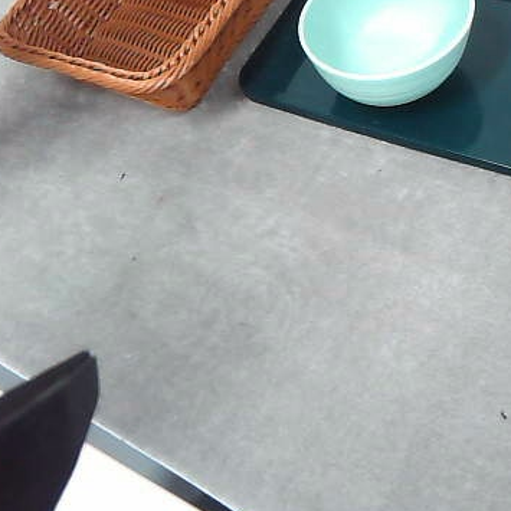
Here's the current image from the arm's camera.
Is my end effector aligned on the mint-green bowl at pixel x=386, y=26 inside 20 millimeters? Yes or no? no
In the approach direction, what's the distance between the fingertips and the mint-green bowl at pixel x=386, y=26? 0.406 meters
